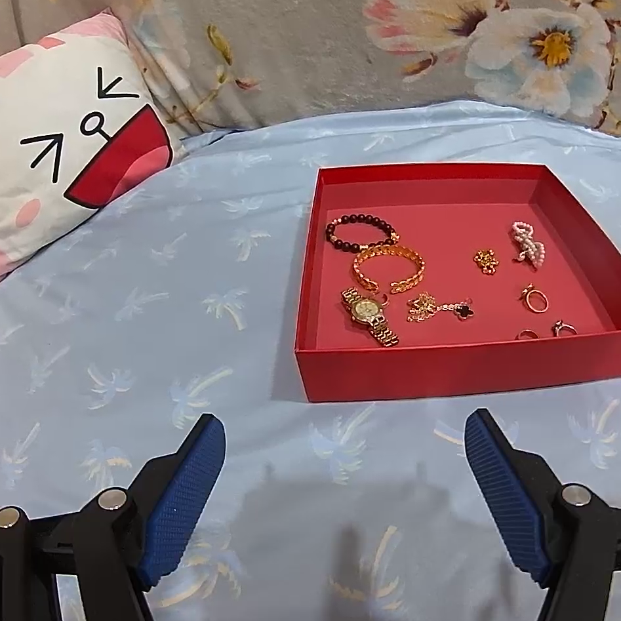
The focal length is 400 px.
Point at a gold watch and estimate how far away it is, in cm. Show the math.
Position in the image: (361, 306)
Edges: (343, 291), (398, 340)
Apparent size = √((398 - 343)² + (340 - 291)²) = 74 px
True size ≈ 5.4 cm
Distance = focal length · true size / apparent size = 400 · 5.4 / 74 = 29.2 cm
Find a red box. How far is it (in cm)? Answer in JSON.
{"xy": [448, 212], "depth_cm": 39.6}
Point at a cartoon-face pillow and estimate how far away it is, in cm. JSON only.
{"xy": [52, 128], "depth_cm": 38.8}
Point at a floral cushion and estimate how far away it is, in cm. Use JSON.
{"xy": [332, 16], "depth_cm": 44.3}
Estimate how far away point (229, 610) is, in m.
0.154
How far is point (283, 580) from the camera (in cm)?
16.7
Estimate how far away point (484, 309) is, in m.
0.296
